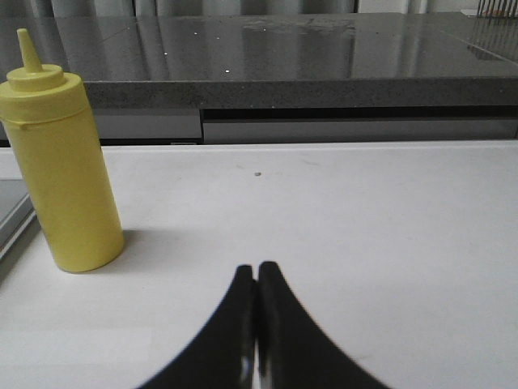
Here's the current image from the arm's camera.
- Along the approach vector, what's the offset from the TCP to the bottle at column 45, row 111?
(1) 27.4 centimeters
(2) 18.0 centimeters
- (2) 18.0 centimeters
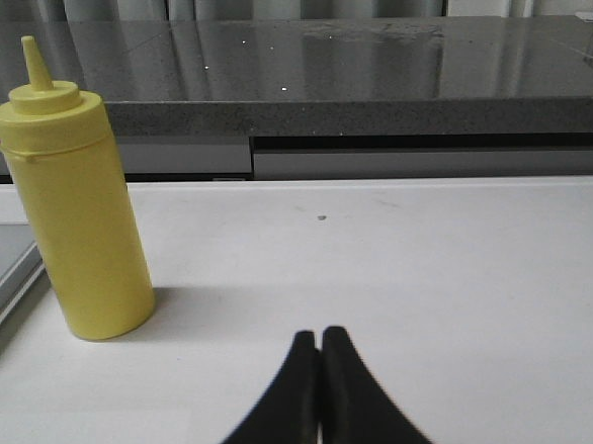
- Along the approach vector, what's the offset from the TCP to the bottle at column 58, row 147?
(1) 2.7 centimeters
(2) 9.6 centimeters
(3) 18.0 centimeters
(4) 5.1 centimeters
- (3) 18.0 centimeters
